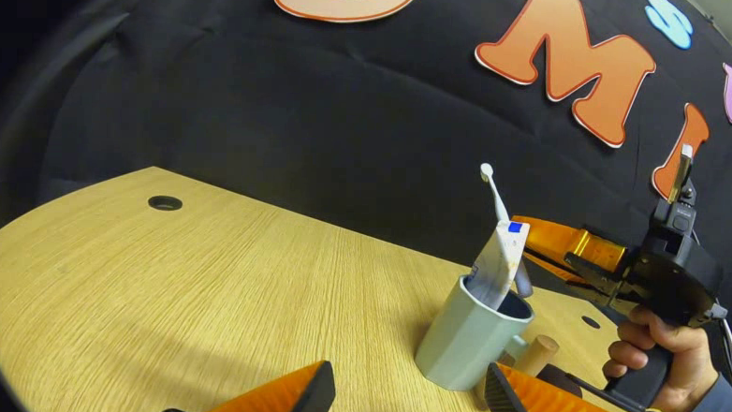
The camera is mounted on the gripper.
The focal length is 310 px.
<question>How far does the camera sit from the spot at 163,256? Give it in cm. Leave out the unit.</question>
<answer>28.4</answer>
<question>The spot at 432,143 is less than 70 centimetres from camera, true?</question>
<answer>yes</answer>
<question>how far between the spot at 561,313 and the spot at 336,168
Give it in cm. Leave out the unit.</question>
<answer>58.8</answer>
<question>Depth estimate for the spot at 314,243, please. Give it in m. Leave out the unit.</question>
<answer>0.467</answer>
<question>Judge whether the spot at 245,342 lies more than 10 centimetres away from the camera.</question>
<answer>yes</answer>
